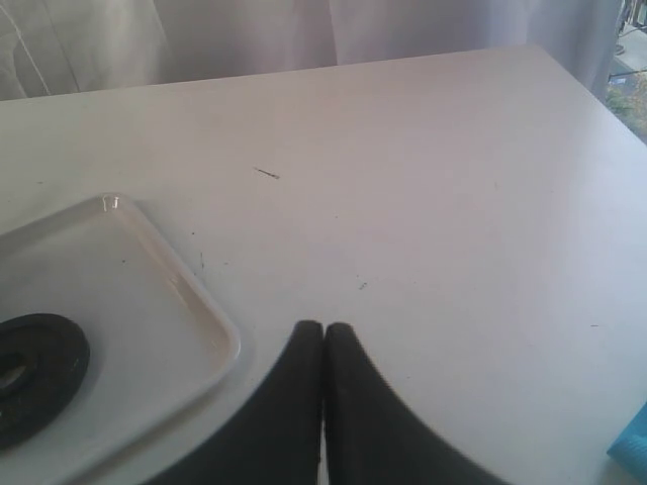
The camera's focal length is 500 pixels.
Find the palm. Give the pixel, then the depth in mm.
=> This photo doesn't show any palm.
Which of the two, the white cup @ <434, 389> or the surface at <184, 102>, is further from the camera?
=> I can't tell, because I don't see any white cup.
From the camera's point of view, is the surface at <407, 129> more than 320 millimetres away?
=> Yes.
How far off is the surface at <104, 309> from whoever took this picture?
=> 353 millimetres, roughly.
